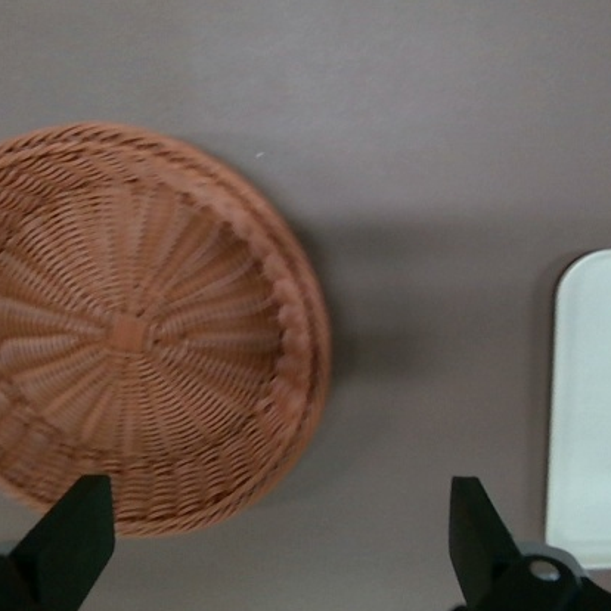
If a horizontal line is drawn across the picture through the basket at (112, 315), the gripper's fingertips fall below it.
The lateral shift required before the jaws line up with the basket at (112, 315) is 0.145 metres to the left.
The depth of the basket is 0.421 metres.
